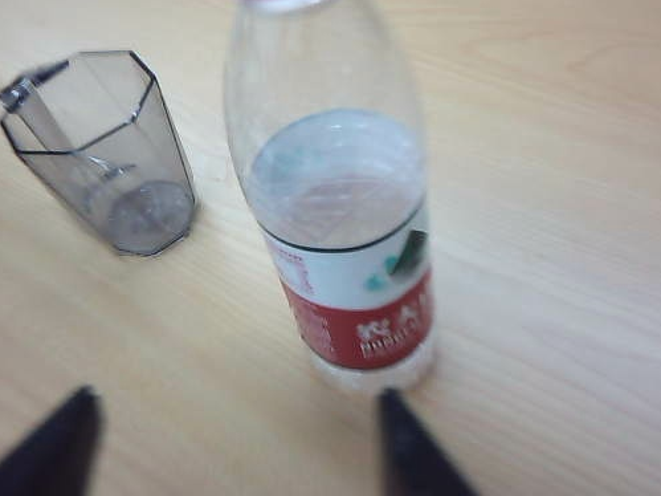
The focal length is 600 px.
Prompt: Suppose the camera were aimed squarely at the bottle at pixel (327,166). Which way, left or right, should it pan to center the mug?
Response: left

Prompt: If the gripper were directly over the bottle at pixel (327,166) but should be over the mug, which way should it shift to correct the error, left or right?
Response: left

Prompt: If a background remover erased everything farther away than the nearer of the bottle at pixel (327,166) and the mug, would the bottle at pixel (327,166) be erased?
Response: no

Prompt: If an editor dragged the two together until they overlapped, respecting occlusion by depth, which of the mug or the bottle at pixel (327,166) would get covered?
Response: the mug

